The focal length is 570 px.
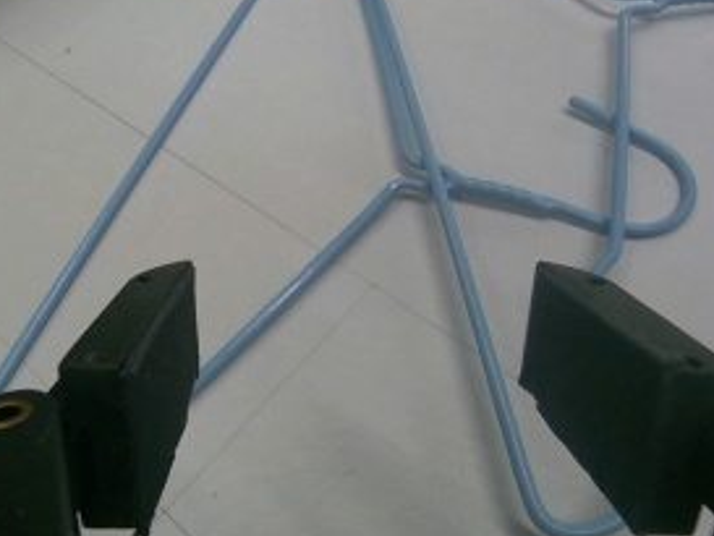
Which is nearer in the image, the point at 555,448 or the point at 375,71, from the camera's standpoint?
the point at 555,448

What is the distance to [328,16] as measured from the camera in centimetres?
26.9

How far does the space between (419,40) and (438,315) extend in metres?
0.139

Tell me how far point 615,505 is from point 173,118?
0.692 ft

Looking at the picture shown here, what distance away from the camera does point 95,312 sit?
0.184 meters

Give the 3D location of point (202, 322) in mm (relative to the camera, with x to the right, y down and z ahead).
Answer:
(-50, 18, 182)

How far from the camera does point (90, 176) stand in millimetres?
217

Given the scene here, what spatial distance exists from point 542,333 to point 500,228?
0.107 meters

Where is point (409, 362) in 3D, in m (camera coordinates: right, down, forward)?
(0.015, 0.028, 0.173)

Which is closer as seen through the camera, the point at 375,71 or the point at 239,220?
the point at 239,220

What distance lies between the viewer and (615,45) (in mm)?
252

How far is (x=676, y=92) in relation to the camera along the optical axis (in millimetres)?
235

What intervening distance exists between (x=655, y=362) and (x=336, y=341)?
0.114 metres

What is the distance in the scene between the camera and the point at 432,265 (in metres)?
0.193

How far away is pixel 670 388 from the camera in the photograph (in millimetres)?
71

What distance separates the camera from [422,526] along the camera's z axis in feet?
0.485

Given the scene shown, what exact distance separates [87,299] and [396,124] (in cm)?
13.4

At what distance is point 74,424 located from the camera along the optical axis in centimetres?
6.6

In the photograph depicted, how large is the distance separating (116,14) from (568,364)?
0.918 ft

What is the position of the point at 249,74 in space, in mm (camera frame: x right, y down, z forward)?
(-48, -85, 248)

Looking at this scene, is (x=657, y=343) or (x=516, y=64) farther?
(x=516, y=64)

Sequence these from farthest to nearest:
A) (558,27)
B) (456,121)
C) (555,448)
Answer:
(558,27) → (456,121) → (555,448)

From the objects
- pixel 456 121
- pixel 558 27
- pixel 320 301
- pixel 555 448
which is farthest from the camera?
pixel 558 27
